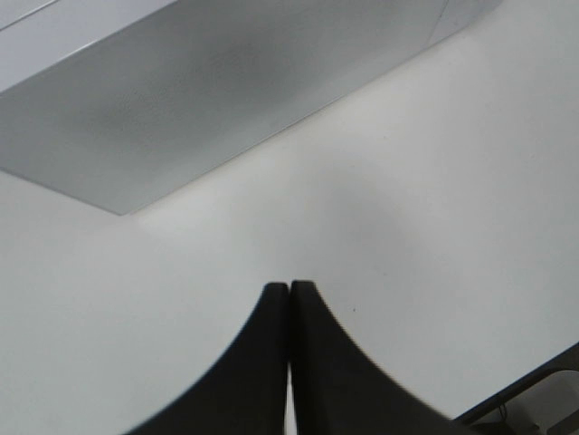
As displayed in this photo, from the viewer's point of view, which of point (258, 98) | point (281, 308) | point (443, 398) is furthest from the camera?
point (443, 398)

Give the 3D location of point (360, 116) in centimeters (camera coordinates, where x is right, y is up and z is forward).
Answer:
(7.5, 8.4, 45.9)

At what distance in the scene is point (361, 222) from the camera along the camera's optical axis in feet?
1.44

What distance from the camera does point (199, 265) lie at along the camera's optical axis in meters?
0.44

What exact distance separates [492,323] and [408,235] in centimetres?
10.9

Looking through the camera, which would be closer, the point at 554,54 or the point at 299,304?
the point at 299,304

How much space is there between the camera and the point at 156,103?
0.930 feet

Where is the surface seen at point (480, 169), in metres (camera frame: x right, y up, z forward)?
(0.190, 0.028, 0.443)

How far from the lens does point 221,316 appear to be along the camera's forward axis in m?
0.43

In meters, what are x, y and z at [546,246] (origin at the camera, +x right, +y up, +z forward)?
(0.245, -0.046, 0.426)

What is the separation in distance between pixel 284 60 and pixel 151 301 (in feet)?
0.86

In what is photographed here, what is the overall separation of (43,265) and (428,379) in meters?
0.38

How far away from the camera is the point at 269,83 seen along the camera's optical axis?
0.34m

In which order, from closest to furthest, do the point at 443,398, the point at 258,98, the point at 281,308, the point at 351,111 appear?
the point at 281,308 < the point at 258,98 < the point at 443,398 < the point at 351,111

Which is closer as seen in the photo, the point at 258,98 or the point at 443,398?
the point at 258,98

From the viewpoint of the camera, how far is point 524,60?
0.46m

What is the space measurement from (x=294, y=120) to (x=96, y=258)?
0.780 feet

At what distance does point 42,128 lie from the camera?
0.25 m

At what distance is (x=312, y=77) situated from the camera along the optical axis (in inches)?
14.61

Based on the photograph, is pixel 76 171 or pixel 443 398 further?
pixel 443 398

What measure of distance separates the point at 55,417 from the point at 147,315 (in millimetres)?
121

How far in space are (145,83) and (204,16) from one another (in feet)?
0.18

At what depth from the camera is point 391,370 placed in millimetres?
411
